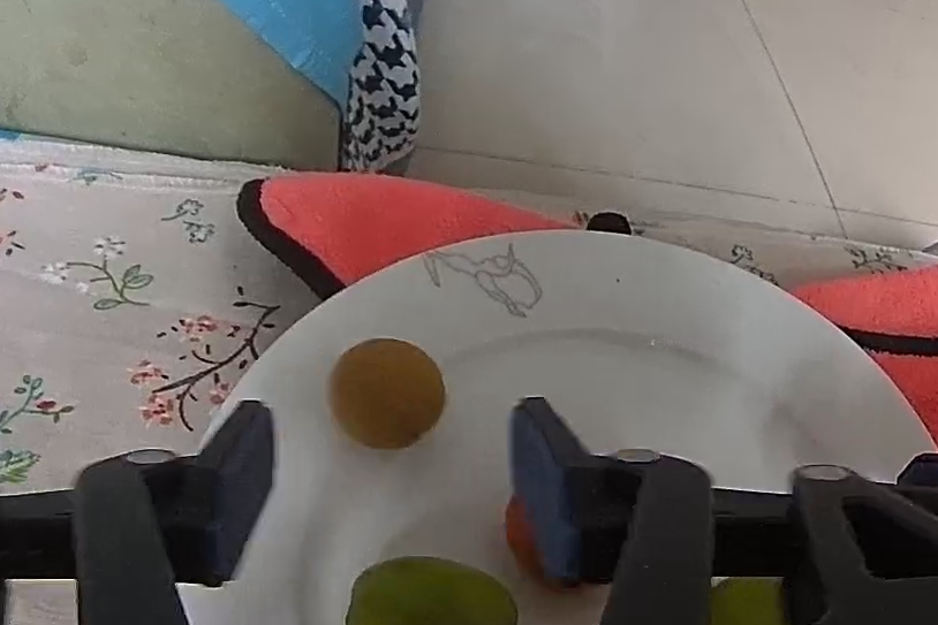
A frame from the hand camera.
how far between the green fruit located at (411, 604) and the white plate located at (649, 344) roughly 10.7 cm
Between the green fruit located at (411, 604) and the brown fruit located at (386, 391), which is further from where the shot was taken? the brown fruit
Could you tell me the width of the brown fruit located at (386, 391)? roughly 3.0 cm
